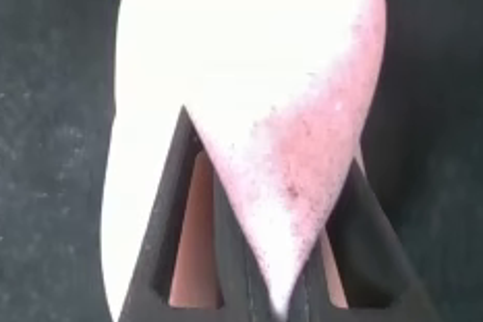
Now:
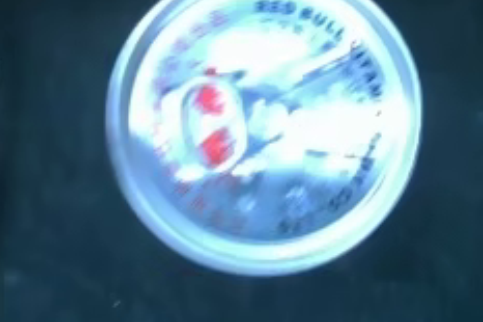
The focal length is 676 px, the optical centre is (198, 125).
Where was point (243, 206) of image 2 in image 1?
out of view
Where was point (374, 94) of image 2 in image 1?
out of view
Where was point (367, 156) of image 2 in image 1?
out of view
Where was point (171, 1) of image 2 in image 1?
out of view
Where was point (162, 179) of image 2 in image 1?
out of view
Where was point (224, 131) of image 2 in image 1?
out of view
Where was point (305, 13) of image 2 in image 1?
out of view
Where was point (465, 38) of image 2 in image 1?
out of view
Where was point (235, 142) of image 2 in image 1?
out of view
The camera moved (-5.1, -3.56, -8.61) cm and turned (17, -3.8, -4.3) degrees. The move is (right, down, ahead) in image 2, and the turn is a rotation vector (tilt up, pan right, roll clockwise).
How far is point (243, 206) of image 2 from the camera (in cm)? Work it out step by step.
Match in image 1: out of view, so can't triangulate
Estimated depth ~ 13.2 cm
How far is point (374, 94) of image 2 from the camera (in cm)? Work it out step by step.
Match in image 1: out of view, so can't triangulate
Estimated depth ~ 12.6 cm
